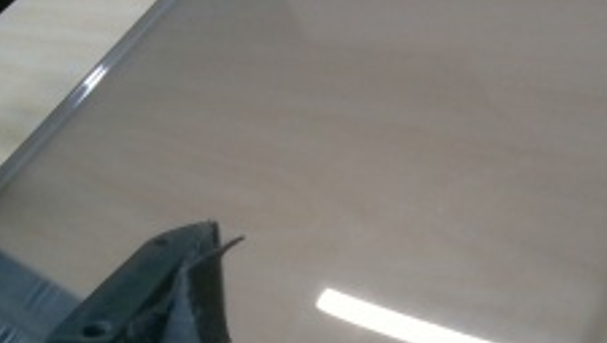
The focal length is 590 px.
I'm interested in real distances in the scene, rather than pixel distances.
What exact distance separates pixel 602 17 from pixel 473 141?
6.9 centimetres

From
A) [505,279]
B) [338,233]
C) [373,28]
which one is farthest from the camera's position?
[373,28]

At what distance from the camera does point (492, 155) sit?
7.49 inches

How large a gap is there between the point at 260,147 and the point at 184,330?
170 millimetres

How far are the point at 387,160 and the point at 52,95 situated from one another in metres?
0.24

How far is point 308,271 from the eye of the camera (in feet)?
0.64

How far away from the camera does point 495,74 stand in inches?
8.36

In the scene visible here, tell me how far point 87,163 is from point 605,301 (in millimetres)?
242

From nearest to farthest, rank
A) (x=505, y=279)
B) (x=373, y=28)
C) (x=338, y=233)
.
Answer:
(x=505, y=279), (x=338, y=233), (x=373, y=28)

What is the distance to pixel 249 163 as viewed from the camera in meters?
0.24

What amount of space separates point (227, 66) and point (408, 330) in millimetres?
175

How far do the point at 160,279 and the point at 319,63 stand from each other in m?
0.20

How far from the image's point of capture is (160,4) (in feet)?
1.22

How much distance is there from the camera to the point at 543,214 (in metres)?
0.17

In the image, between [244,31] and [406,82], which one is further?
[244,31]

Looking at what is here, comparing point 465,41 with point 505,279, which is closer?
point 505,279

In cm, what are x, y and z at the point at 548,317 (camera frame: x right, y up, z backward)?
(6.6, -3.9, -14.8)

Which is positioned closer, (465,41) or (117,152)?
(465,41)

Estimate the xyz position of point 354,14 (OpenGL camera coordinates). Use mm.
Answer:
(25, 72, -276)

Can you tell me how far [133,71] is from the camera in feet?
1.10

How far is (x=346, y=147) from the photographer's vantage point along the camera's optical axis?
0.736ft

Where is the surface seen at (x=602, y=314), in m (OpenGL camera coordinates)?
(0.078, -0.037, -0.142)

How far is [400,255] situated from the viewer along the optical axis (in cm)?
18.3
